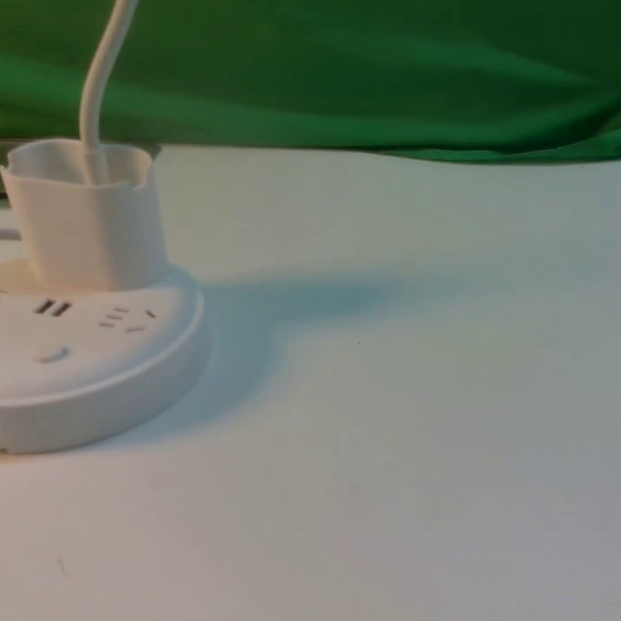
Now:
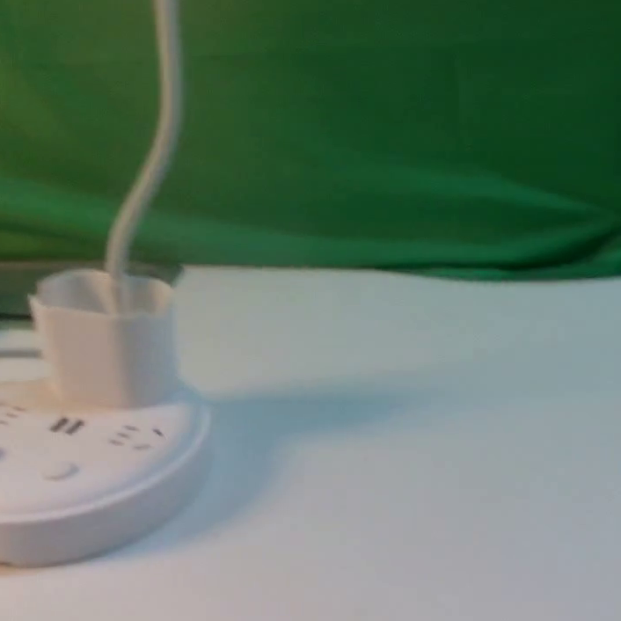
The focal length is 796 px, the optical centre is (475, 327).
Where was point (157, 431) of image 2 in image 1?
[149, 313]
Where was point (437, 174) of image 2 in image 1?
[432, 46]
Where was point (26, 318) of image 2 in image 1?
[1, 196]
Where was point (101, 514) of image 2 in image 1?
[95, 398]
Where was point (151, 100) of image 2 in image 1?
out of view
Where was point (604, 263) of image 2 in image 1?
[604, 145]
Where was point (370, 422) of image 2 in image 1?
[369, 307]
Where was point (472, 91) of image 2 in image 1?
out of view
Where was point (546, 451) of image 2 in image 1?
[551, 337]
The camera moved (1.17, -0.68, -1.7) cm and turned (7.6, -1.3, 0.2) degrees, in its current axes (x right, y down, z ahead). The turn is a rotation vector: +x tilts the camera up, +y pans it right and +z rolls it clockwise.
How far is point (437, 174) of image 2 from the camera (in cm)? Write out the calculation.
In image 1: (432, 46)
Lens distortion: small
Without the rotation = (432, 46) rotated by (-7.6, 1.3, -0.2) degrees = (451, 160)
Shift in x = 451 - 437 = 14 px
Pixels from centre = 451 - 475 = -24 px
Depth = (focal length * move right - pixels from centre * move ahead) / shift = (796 * 1.17 - (-24) * (-1.7)) / 14 = (931.32 - 40.8) / 14 = 890.52 / 14 = 63.6 cm
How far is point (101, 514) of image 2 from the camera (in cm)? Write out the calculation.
In image 1: (95, 398)
Lens distortion: small
Without the rotation = (95, 398) rotated by (-7.6, 1.3, -0.2) degrees = (110, 506)
Shift in x = 110 - 101 = 9 px, too small to triangulate
Depth by eye ~ 35.0 cm
